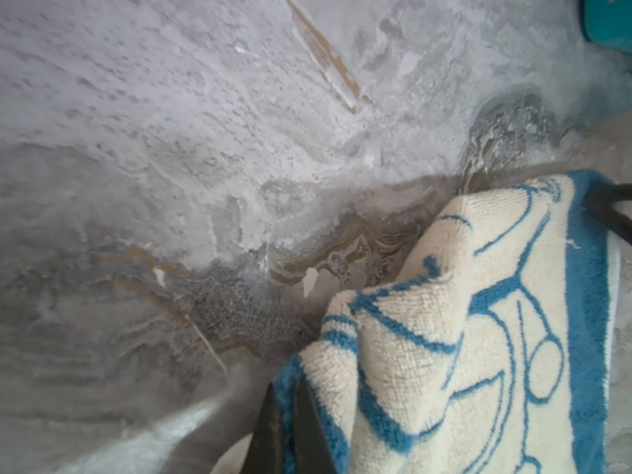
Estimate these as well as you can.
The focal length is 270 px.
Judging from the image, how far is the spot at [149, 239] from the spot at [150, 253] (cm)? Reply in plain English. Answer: Straight-line distance, the spot at [149, 239] to the spot at [150, 253]: 0.5 centimetres.
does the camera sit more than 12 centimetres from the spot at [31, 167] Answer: Nope.
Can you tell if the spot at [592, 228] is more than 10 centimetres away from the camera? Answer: Yep.
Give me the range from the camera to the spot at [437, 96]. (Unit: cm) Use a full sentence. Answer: The depth of the spot at [437, 96] is 15.6 centimetres.
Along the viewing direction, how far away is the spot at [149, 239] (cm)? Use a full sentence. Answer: Measured from the camera, the spot at [149, 239] is 9.0 centimetres away.
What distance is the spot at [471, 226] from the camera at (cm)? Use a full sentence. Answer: The z-distance from the camera to the spot at [471, 226] is 14.5 centimetres.
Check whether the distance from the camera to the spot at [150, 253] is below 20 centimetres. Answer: Yep.
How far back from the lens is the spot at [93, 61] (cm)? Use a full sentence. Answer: The distance between the camera and the spot at [93, 61] comes out to 8.2 centimetres.
